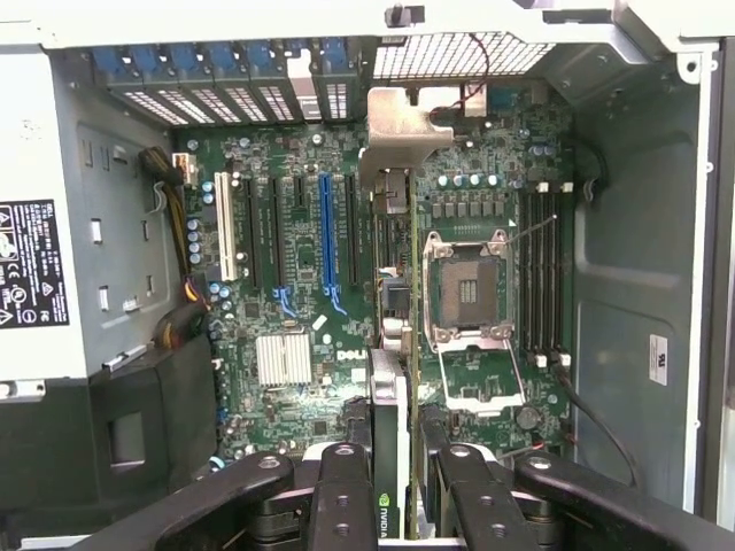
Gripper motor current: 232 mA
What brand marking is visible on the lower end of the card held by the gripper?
The lower end of the card bears the NVIDIA name and logo.
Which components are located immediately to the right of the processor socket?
A row of long, dark memory slots is immediately to the right of the processor socket.
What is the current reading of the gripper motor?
The gripper motor current reading is 232 mA.
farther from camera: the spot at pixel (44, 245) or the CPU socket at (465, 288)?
The CPU socket at (465, 288).
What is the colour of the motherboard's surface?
Green
